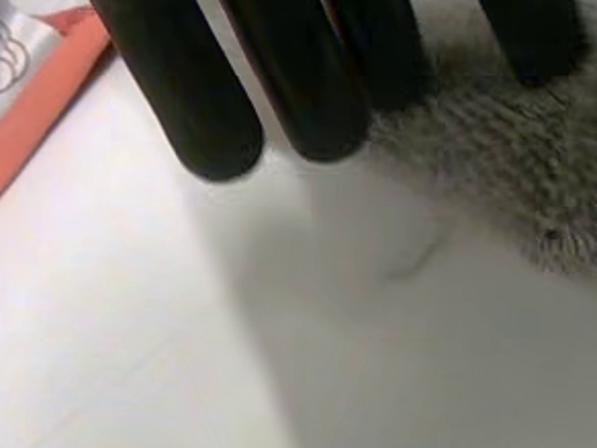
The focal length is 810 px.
Relative to the camera, the point at x=27, y=168 sits at a depth of 28.9 cm.
The point at x=62, y=191 is at a depth of 25.9 cm.
Measured from the camera, the point at x=346, y=178 is 18.4 cm away.
Along the camera's viewing axis, the point at x=17, y=344 is 21.8 cm out.
